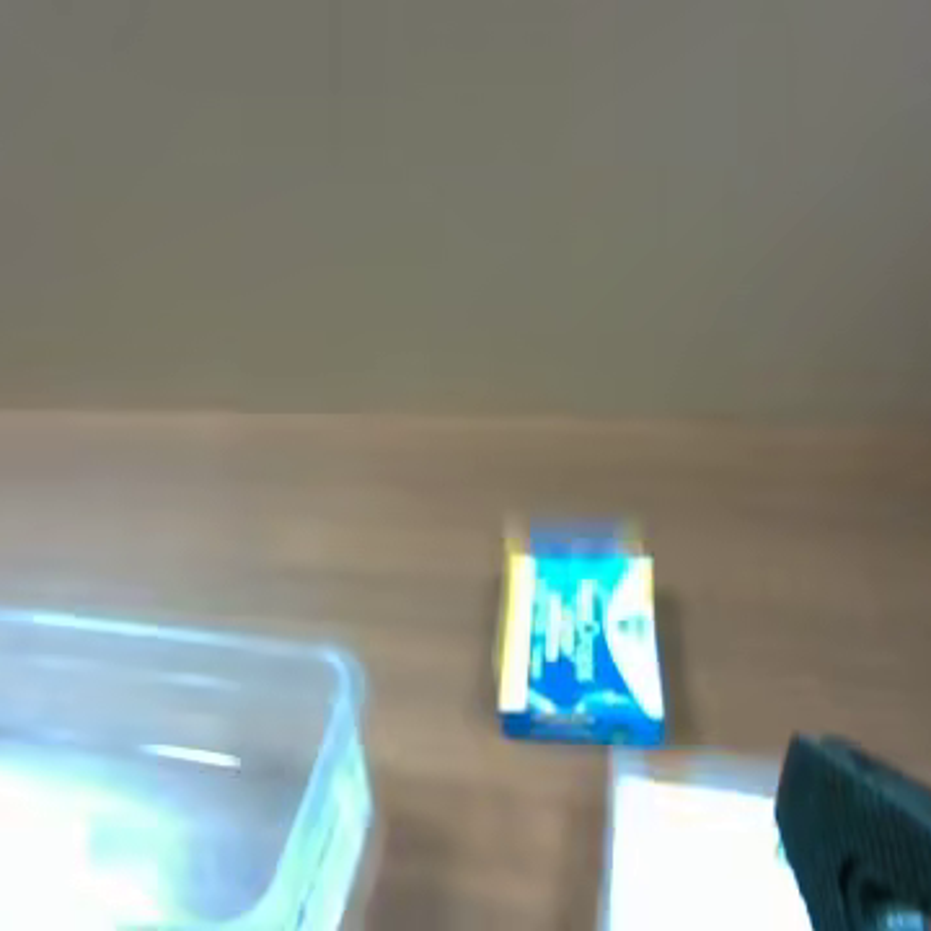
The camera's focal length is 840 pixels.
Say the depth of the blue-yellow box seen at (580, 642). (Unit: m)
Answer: 0.460
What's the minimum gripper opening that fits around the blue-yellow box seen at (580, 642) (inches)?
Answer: 3.4
